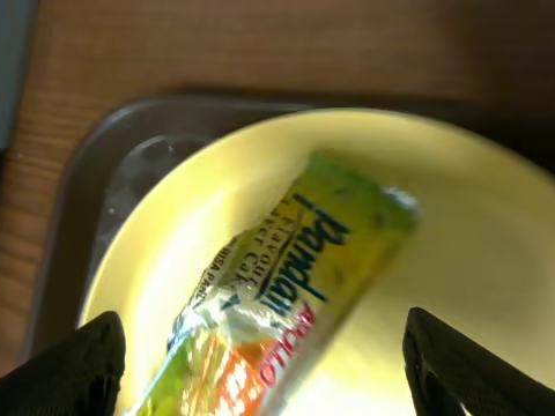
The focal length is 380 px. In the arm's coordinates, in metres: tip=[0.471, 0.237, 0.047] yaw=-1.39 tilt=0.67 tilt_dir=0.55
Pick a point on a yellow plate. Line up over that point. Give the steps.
Yellow plate: pixel (510, 265)
Where the gripper would land: (287, 325)
Error right in the image ≈ 0.072 m
Error up in the image ≈ 0.020 m
Image right, in the arm's axes = (cos(yaw), sin(yaw)) = (cos(-1.39), sin(-1.39)) = (0.180, -0.984)
Image up, in the arm's axes = (-sin(yaw), cos(yaw)) = (0.984, 0.180)
Move = error right × image right + error up × image up = 0.072 × (0.180, -0.984) + 0.020 × (0.984, 0.180) = (0.033, -0.067) m
Target = tip + move = (0.471, 0.237) + (0.033, -0.067) = (0.504, 0.170) m
Distance to move = √(0.033² + (-0.067)²) = 0.075 m
Lined up to begin with (within 0.02 m)? 0.075 ≥ 0.02, so no
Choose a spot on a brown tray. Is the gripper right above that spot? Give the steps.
Brown tray: pixel (161, 127)
Where the gripper would land: (287, 325)
Error right in the image ≈ -0.059 m
Error up in the image ≈ 0.083 m
Image right, in the arm's axes = (cos(yaw), sin(yaw)) = (cos(-1.39), sin(-1.39)) = (0.180, -0.984)
Image up, in the arm's axes = (-sin(yaw), cos(yaw)) = (0.984, 0.180)
Move = error right × image right + error up × image up = -0.059 × (0.180, -0.984) + 0.083 × (0.984, 0.180) = (0.071, 0.073) m
Target = tip + move = (0.471, 0.237) + (0.071, 0.073) = (0.542, 0.310) m
Distance to move = √(0.071² + 0.073²) = 0.102 m
Lined up (within 0.02 m)? 0.102 ≥ 0.02, so no
